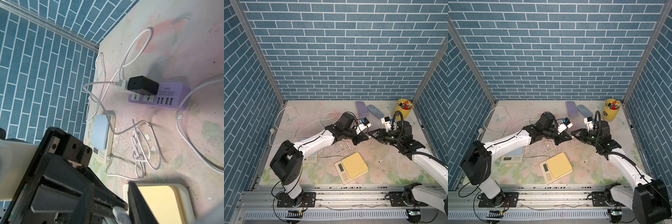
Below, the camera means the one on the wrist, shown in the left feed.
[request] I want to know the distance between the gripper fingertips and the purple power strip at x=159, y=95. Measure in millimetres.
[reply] Approximately 238 millimetres.
